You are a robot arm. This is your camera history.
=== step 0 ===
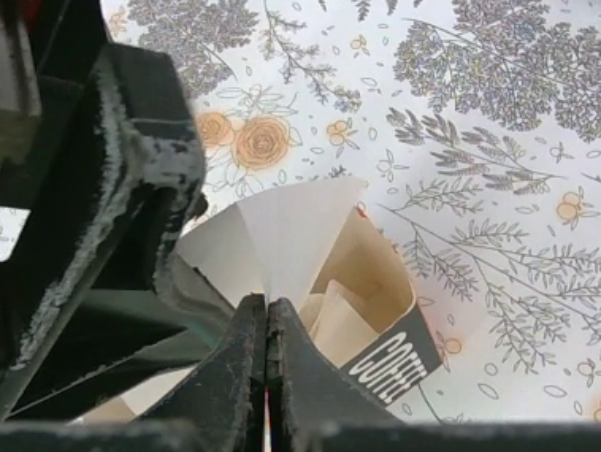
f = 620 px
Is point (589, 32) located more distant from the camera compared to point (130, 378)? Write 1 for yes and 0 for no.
1

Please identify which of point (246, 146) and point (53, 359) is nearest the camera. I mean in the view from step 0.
point (53, 359)

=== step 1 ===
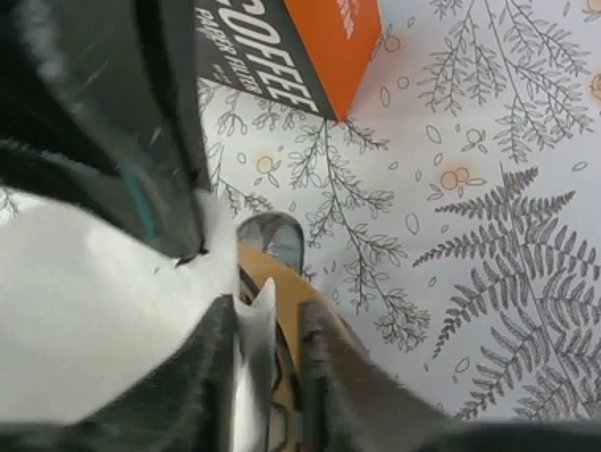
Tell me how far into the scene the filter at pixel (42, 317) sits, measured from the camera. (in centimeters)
approx. 16.1 cm

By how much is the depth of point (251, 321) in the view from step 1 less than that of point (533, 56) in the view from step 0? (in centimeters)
24.7 cm

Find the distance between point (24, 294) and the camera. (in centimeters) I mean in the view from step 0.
approx. 10.0 cm

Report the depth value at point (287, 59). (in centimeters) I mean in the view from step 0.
approx. 43.3 cm

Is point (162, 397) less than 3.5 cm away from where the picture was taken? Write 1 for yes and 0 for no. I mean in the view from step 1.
0

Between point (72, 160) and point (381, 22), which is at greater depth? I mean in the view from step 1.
point (381, 22)

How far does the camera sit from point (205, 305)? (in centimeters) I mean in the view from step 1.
approx. 15.4 cm

